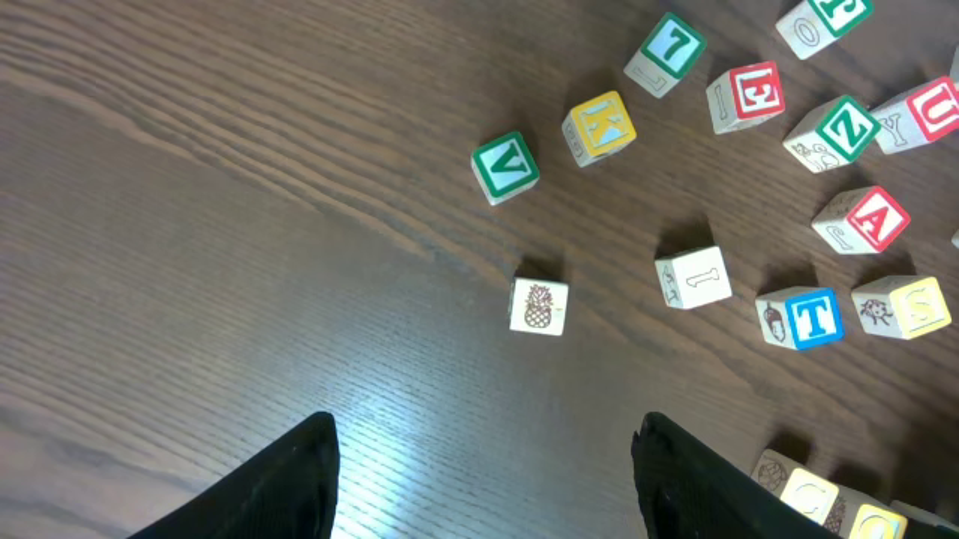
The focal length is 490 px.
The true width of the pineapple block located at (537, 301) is 3.1 centimeters.
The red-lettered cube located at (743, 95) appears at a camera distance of 27.9 centimeters.
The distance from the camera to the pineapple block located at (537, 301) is 27.6 centimeters.
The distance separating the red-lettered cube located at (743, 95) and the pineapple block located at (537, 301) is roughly 16.9 centimeters.
